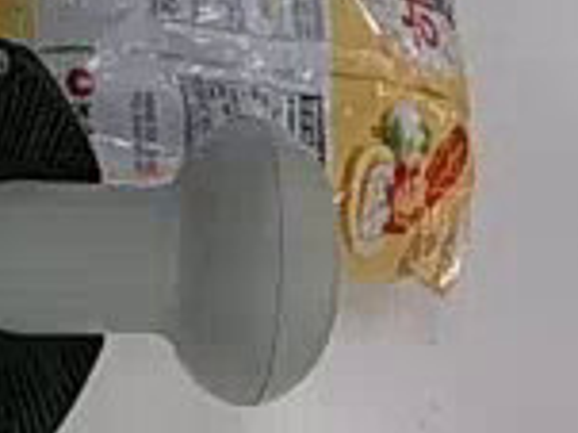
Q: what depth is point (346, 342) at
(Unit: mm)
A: It's about 406mm away.
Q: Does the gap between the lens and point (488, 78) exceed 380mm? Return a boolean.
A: true
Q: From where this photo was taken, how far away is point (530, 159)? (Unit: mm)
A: About 510mm from the camera.
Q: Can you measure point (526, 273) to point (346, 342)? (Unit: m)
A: ~0.149m
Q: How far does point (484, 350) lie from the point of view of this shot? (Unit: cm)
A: It's roughly 46.7cm from the lens.
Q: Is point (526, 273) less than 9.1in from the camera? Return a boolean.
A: false
